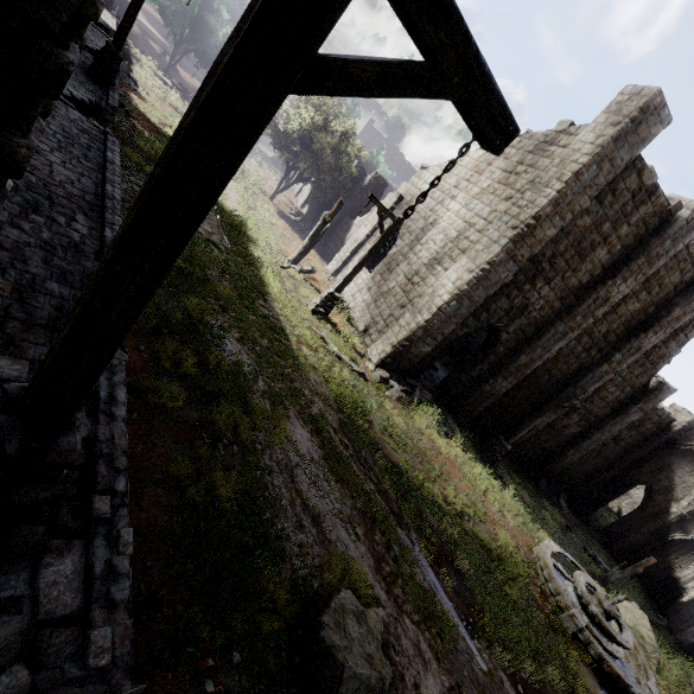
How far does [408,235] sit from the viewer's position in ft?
62.2

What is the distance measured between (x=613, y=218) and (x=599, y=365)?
7.27m

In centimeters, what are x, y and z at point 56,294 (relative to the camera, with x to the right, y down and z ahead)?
(-401, -71, 530)

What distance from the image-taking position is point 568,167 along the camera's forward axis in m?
12.5

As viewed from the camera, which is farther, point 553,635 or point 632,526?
point 632,526

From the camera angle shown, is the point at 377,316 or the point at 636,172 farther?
the point at 377,316

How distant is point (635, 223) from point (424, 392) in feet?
33.0

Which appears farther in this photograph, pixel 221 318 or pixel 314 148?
pixel 314 148

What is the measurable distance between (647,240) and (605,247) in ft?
5.48

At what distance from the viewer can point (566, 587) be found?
36.3ft

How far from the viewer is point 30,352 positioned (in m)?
4.40

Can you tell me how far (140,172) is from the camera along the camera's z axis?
13593 mm

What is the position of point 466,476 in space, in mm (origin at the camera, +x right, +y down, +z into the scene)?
(4201, 4543, 13156)

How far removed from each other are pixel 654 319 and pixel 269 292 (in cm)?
1697

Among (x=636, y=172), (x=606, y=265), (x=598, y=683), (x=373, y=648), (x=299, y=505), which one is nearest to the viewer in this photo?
(x=373, y=648)

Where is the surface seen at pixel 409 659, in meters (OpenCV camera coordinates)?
(0.97, 4.79, 5.70)

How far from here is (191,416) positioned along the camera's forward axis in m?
6.48

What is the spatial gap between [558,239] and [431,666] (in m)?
13.6

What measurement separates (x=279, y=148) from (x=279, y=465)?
24.4 m

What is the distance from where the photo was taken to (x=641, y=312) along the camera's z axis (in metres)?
16.8

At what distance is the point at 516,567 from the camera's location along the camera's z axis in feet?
31.7

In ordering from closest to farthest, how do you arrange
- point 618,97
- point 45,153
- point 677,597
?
point 45,153
point 618,97
point 677,597

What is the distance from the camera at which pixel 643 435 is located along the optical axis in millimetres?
23041
